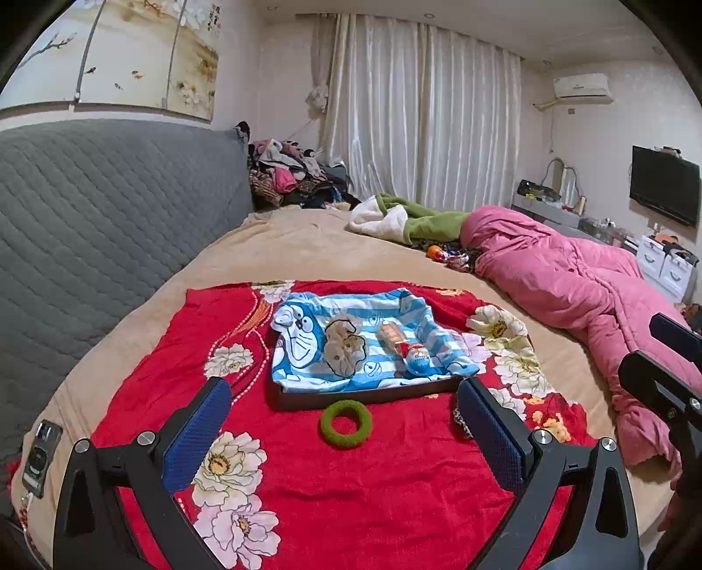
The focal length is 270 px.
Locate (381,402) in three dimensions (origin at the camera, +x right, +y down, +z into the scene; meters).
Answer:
(0.054, 0.161, 0.405)

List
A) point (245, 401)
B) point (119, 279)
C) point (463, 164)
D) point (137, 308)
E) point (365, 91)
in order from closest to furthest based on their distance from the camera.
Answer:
point (245, 401) → point (119, 279) → point (137, 308) → point (365, 91) → point (463, 164)

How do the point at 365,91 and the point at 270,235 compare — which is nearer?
the point at 270,235

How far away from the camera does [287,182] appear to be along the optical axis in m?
1.69

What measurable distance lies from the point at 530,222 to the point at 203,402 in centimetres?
113.5

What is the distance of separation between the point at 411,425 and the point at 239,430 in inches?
9.77

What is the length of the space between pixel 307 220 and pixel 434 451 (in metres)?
1.34

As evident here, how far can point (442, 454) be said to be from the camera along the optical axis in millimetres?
308

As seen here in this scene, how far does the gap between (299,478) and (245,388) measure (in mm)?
184

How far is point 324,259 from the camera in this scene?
0.93 meters

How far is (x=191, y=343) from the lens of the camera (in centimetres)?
45.9

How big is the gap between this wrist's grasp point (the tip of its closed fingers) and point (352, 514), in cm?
23.3

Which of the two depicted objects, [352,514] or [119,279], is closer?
[352,514]

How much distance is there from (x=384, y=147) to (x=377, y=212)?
157.2cm

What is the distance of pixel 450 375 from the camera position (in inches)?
16.41

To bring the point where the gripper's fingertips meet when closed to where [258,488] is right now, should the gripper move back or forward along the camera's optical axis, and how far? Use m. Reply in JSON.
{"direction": "forward", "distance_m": 0.128}

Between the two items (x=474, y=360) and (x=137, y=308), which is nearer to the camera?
(x=474, y=360)

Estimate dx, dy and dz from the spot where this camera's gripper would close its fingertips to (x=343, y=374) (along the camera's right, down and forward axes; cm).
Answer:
(-0.7, 9.0, 31.5)

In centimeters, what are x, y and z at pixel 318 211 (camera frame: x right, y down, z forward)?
(-18.7, -57.1, 167.5)

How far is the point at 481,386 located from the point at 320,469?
0.915ft

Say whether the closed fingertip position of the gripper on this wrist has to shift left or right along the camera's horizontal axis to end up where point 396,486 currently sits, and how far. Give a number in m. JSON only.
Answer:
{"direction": "right", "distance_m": 0.059}

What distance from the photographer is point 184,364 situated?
40.7 centimetres

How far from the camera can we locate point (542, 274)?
0.65m

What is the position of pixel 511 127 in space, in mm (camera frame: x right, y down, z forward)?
(1887, -1986, 2210)

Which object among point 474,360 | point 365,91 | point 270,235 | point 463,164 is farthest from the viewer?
point 463,164

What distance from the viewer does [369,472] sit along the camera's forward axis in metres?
0.29

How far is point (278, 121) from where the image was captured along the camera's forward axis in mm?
2253
